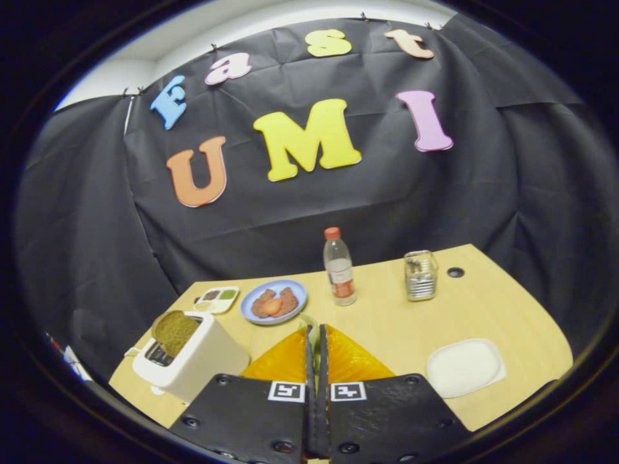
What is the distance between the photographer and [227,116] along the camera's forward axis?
693mm

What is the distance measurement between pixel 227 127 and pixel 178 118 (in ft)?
1.10

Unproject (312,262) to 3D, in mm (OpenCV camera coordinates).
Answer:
(11, 145, 849)

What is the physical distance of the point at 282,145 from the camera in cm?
71.9

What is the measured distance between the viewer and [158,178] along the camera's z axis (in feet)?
2.56

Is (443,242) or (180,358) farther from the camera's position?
(443,242)

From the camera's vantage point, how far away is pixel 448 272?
1.680ft

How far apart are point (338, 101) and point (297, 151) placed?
0.28 metres

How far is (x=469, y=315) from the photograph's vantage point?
32.7 cm

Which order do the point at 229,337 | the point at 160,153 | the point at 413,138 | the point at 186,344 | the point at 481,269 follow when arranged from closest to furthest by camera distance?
the point at 186,344 < the point at 229,337 < the point at 481,269 < the point at 413,138 < the point at 160,153

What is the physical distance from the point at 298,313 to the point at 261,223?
0.44 meters

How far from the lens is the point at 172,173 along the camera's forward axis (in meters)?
0.78

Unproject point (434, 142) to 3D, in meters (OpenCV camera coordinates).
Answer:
(0.475, -0.403, 0.617)

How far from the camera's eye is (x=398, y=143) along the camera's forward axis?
65.1 cm

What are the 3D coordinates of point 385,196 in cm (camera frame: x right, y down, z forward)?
(28.5, -15.6, 73.3)

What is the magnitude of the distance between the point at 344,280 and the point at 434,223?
537 mm

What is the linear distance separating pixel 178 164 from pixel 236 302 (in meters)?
0.74

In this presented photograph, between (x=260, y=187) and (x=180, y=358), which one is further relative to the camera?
(x=260, y=187)

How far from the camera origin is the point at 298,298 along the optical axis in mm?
565

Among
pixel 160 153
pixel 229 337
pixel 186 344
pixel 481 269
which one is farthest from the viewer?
pixel 160 153

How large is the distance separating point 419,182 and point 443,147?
204 mm

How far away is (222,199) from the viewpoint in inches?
31.43
